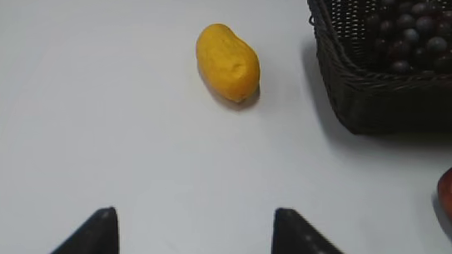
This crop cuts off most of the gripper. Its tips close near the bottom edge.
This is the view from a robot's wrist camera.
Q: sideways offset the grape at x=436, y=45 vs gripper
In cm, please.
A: Just about 23.5 centimetres right.
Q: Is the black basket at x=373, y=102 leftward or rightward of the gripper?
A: From what I can see, right.
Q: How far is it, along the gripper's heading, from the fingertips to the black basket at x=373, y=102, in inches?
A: Still 9.9 inches.
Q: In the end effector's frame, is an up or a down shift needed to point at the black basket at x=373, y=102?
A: Move down.
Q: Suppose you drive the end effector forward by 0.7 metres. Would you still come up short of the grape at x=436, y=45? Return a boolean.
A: False
